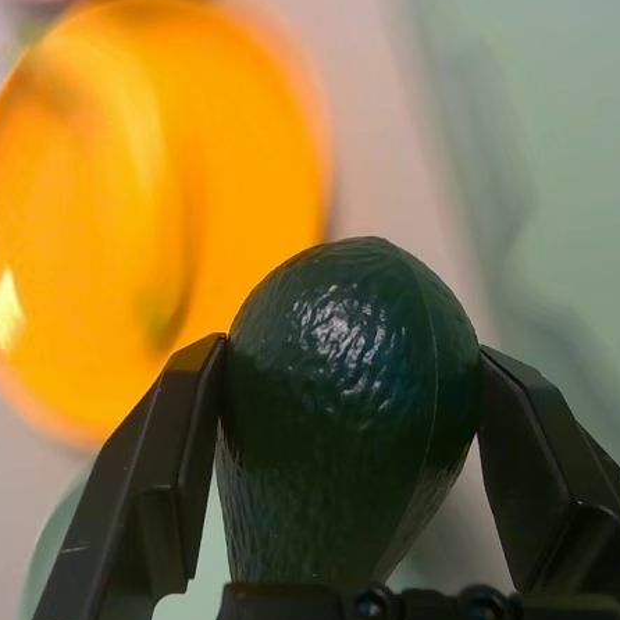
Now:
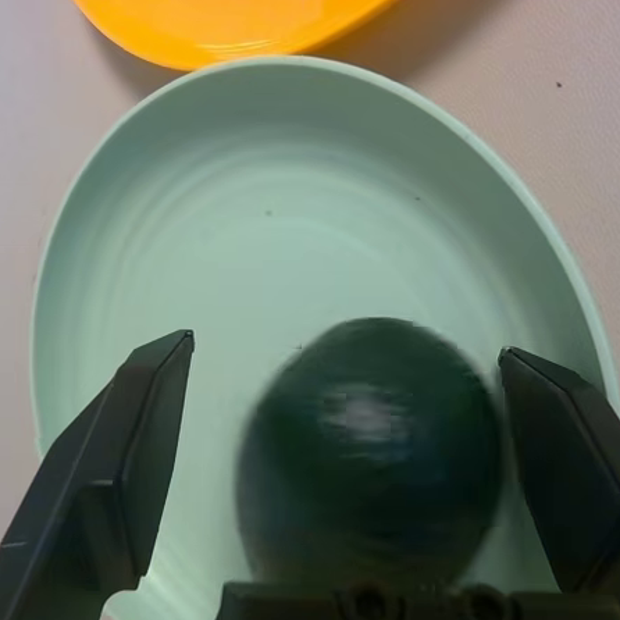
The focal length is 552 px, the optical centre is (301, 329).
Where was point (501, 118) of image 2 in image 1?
hidden
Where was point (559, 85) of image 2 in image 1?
hidden
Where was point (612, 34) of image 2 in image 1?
hidden
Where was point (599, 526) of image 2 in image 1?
on the gripper
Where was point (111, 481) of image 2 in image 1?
on the gripper
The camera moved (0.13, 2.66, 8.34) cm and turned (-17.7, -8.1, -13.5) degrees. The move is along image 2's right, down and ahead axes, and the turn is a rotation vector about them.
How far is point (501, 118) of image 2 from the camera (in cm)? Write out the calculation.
In image 1: hidden, so can't triangulate
Estimated depth ≈ 13.5 cm
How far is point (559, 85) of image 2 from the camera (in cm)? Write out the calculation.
In image 1: hidden, so can't triangulate
Estimated depth ≈ 12.7 cm
